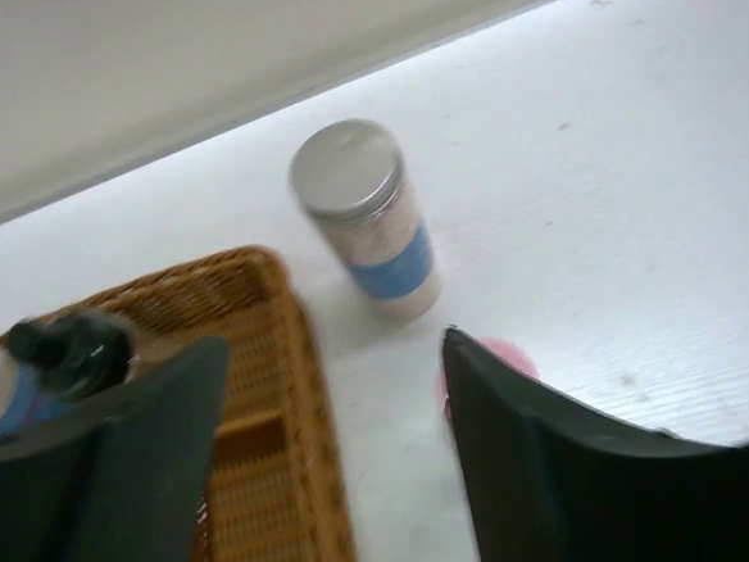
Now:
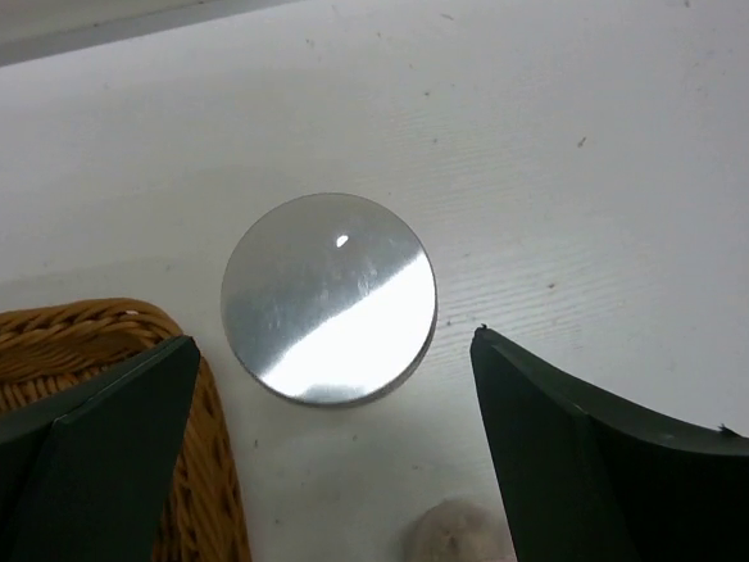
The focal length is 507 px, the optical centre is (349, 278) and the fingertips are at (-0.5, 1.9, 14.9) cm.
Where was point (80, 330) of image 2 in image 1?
[223, 270]
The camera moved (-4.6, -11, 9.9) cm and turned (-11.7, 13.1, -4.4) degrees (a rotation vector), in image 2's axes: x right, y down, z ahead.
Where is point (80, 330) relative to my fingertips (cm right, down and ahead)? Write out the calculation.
Same point in image 1: (223, 270)
Lens distortion: small
Without the rotation = (223, 270) rotated by (11.7, -13.1, 4.4) degrees = (89, 143)
Parallax in y = 143 − 330 = -187 px
Pixels from centre = 143 − 278 = -135 px
Depth = (focal length × move down − pixels from centre × move ahead) / parallax = (507 × (-11) − (-135) × 9.9) / (-187) = (-5577 − (-1336.5)) / (-187) = -4240.5 / (-187) = 22.7 cm
Right of the camera ≈ -12.2 cm
Down from the camera ≈ 2.3 cm
Offset = (right, down, depth) − fingertips = (-12.2, 2.3, 22.7) − (-0.5, 1.9, 14.9) = (-11.7, 0.4, 7.8) cm
Would the fingertips close on that exact spot? no
